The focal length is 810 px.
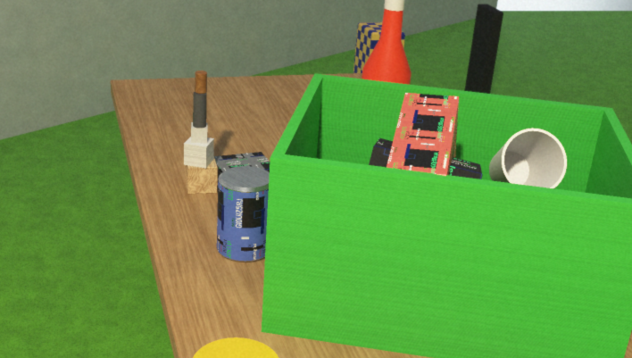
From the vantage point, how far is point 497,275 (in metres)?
0.861

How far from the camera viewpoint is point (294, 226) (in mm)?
875

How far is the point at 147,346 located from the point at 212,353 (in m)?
1.319

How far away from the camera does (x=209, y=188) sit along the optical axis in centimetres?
124.7

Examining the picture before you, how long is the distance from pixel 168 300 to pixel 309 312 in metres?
0.183

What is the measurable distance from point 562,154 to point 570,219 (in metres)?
0.115

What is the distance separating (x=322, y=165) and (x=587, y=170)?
0.445 meters

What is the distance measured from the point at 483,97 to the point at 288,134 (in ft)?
1.023

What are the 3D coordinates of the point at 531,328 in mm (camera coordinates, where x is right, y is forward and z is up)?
(234, 882, -163)

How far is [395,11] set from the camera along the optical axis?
1.212 meters

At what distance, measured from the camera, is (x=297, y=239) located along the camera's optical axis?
88.1cm

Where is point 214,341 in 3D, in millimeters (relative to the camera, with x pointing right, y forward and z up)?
(-113, 910, -182)

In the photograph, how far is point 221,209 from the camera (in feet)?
3.453

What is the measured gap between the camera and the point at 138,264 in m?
2.506

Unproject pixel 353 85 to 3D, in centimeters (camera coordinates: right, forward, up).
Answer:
(5.0, 110.0, 12.7)

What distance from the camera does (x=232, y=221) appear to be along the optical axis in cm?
104.7

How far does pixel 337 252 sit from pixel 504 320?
19.7cm

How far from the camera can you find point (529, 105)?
3.525ft
